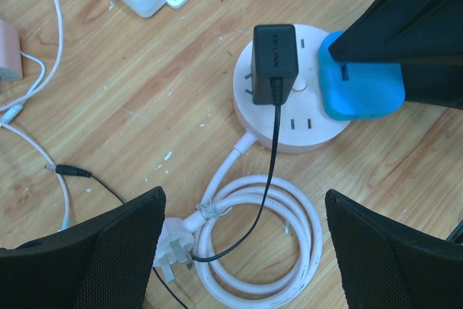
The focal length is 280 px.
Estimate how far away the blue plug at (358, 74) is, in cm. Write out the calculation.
Physical size ≈ 5.9 cm
Edge pixels: (319, 77), (401, 72)
Size in the image = √((401 − 319)² + (77 − 72)²) = 82 px
Distance from the camera = focal length × physical size / size in the image = 280 × 5.9 / 82 = 20.1 cm
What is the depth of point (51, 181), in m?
0.229
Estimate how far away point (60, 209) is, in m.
0.226
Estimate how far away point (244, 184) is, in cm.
22.5
